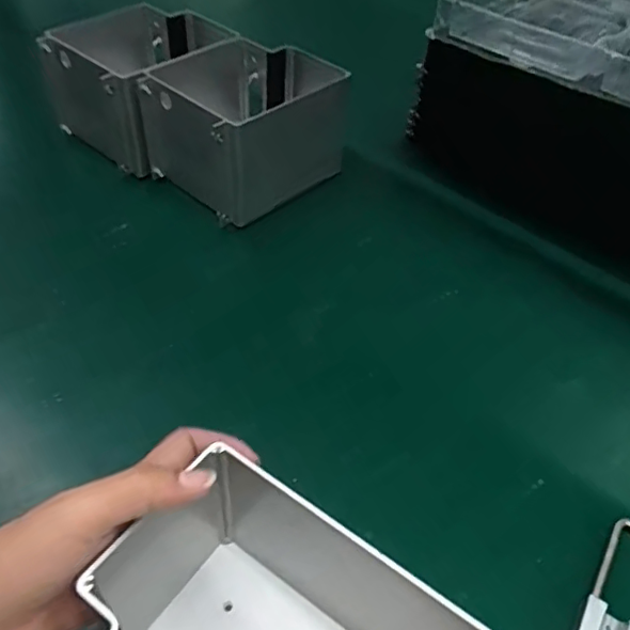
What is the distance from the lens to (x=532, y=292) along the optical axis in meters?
0.517

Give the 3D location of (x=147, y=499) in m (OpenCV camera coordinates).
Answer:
(-0.069, 0.077, 0.252)

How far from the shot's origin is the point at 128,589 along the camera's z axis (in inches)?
12.34

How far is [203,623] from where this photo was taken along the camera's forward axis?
0.334m

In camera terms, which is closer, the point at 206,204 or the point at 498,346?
the point at 498,346

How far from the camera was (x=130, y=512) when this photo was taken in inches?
9.88

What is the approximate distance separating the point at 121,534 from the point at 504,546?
0.240 m

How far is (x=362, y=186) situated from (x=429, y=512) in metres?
0.436

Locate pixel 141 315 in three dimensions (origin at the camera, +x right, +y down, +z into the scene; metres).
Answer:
(-0.186, 0.001, 0.652)

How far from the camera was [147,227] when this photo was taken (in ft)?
1.923

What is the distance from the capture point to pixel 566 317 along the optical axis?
503 millimetres

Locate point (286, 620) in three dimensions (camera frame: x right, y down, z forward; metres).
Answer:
(-0.016, 0.171, 0.340)

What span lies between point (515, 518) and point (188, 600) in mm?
208

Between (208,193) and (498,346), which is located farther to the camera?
(208,193)

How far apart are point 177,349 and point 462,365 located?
1.218ft

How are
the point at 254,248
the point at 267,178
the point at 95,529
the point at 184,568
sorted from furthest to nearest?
the point at 254,248
the point at 267,178
the point at 184,568
the point at 95,529

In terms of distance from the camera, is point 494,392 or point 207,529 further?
point 494,392

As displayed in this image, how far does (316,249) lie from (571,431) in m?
0.384

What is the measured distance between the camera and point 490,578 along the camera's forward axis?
36.7cm

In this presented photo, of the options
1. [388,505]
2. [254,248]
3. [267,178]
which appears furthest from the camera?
[254,248]

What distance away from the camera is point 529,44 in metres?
0.592

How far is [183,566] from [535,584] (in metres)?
0.208

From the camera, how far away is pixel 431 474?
403 mm
